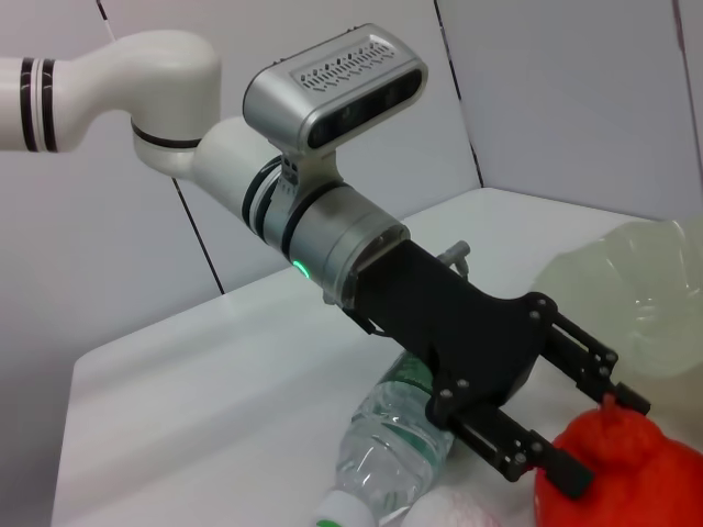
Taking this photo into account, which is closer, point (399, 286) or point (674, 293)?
point (399, 286)

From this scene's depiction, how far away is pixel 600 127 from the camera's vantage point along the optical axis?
681 millimetres

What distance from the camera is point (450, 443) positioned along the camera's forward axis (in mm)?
405

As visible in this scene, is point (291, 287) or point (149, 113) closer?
point (149, 113)

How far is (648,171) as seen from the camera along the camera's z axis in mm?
645

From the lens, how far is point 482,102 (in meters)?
0.87

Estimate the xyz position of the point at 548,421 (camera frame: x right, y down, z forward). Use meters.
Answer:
(0.122, 0.100, 0.430)

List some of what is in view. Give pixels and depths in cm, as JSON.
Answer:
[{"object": "orange", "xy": [626, 483], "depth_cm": 28.4}]

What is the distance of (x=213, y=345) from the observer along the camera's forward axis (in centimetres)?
72.2

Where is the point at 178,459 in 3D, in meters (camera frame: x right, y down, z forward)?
(-0.142, 0.153, 0.527)

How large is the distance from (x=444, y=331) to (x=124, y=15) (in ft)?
2.04

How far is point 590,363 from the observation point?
1.107 feet

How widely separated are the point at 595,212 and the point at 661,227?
0.23m

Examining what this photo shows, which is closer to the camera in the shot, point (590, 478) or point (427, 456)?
point (590, 478)

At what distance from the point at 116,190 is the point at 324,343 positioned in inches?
13.65

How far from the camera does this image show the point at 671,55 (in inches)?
22.08

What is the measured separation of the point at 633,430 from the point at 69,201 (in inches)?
27.22

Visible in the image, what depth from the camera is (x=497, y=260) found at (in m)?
0.70
